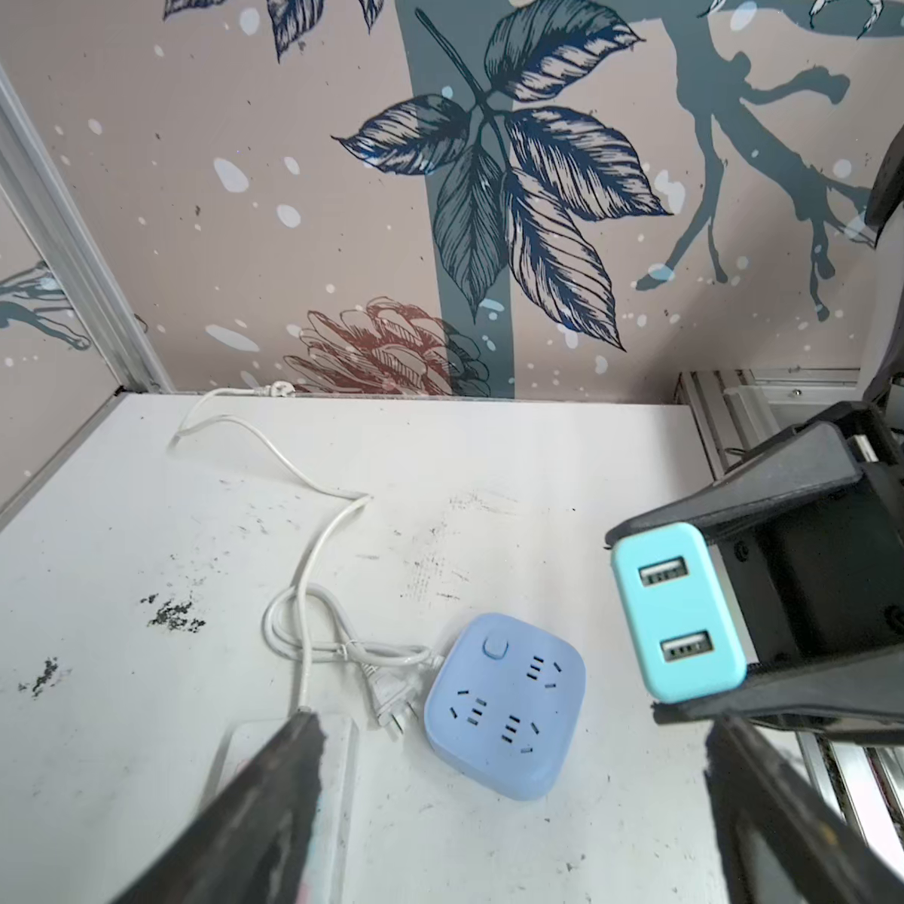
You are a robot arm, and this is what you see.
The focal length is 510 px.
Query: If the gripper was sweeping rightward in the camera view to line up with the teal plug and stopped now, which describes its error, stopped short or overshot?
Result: stopped short
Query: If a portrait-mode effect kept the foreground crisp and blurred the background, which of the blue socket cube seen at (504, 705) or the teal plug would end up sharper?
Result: the teal plug
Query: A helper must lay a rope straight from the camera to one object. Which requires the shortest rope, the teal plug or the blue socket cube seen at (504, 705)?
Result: the teal plug
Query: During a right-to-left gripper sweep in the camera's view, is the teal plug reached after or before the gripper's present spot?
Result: before
